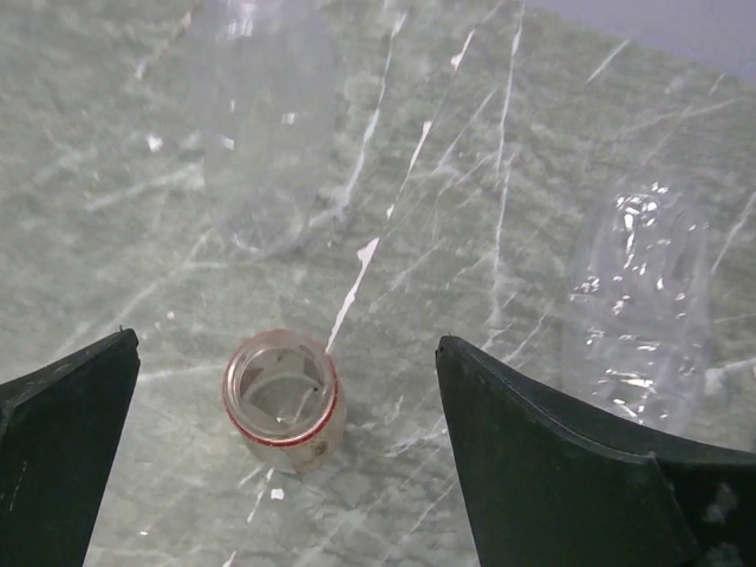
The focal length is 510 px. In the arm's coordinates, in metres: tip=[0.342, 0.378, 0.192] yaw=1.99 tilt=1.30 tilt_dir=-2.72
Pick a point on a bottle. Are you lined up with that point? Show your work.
Bottle: pixel (638, 325)
Going straight down, the gripper lands at: (291, 375)
Gap right in the picture ~ 0.222 m
Gap up in the picture ~ 0.069 m
Picture right, in the arm's axes = (cos(yaw), sin(yaw)) = (cos(1.99), sin(1.99)) = (-0.407, 0.913)
Picture up, in the arm's axes = (-sin(yaw), cos(yaw)) = (-0.913, -0.407)
Move = gap right * picture right + gap up * picture up = 0.222 * (-0.407, 0.913) + 0.069 * (-0.913, -0.407) = (-0.153, 0.175) m
Target = tip + move = (0.342, 0.378) + (-0.153, 0.175) = (0.189, 0.553) m
Distance to move = sqrt((-0.153)**2 + 0.175**2) = 0.232 m
Lined up (within 0.02 m)? 0.232 >= 0.02, so no
